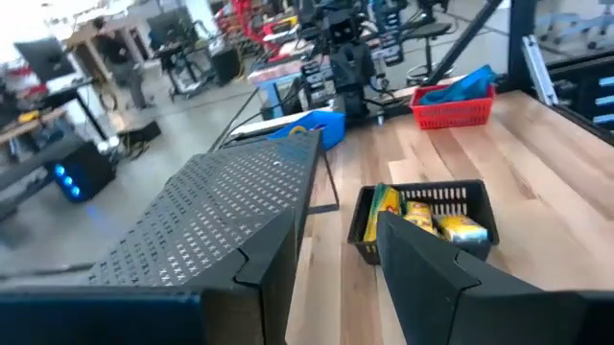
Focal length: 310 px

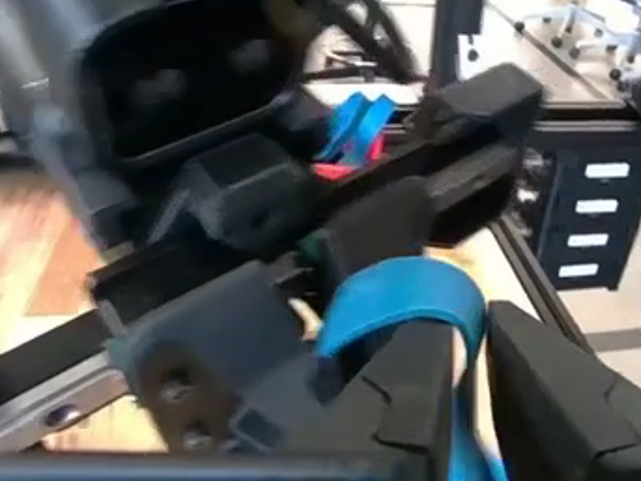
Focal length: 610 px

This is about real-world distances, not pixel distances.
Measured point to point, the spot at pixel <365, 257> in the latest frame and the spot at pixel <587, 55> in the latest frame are 3.8 metres apart.
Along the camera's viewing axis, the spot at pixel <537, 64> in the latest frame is 3.3 metres out.
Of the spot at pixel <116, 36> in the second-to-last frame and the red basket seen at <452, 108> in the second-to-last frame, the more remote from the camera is the spot at pixel <116, 36> in the second-to-last frame.
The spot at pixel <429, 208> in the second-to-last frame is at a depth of 0.4 metres.
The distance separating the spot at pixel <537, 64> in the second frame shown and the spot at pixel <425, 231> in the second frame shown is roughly 3.5 metres.
